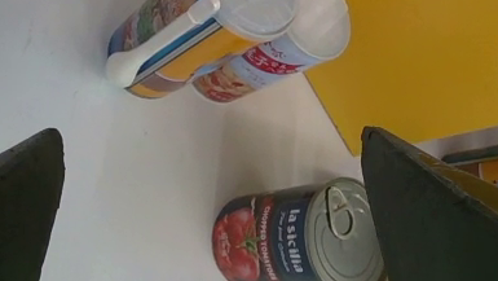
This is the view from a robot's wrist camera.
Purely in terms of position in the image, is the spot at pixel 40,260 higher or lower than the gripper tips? lower
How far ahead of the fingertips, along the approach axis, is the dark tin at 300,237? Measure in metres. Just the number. 0.038
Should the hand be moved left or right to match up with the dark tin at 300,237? right
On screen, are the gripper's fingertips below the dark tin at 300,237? no
